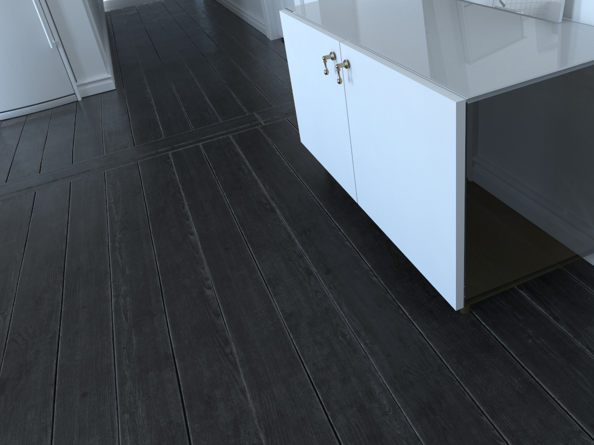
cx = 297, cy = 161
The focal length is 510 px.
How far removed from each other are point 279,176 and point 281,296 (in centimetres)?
79

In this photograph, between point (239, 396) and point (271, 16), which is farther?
point (271, 16)

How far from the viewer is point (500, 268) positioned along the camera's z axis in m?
8.74

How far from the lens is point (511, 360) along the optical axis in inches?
53.3

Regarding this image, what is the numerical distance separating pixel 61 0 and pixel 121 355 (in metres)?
2.83

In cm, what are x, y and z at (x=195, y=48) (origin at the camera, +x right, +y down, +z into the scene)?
(-91, -101, 457)

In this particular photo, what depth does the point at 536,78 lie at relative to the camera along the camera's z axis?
427cm

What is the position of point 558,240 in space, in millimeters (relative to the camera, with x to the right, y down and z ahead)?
(4407, 1322, 8596)

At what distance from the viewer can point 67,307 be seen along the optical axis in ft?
5.92

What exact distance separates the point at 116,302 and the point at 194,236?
40cm

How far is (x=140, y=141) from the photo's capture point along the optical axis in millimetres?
2970

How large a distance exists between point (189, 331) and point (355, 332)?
524mm

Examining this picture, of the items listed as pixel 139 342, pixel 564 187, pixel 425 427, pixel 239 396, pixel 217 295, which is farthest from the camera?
pixel 564 187

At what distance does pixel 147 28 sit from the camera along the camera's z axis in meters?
5.61

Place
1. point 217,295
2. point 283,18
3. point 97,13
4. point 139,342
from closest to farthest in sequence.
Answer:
point 139,342, point 217,295, point 283,18, point 97,13

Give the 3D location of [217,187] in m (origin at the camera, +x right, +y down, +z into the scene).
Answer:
(-0.37, 0.12, 2.38)

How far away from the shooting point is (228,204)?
2267 millimetres

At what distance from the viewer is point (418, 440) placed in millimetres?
1206

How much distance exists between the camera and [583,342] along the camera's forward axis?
1.37m

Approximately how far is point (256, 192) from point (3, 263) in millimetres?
1082

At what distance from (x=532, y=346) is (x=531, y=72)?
289 inches

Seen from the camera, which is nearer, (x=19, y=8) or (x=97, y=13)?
(x=19, y=8)

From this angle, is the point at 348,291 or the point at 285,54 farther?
the point at 285,54
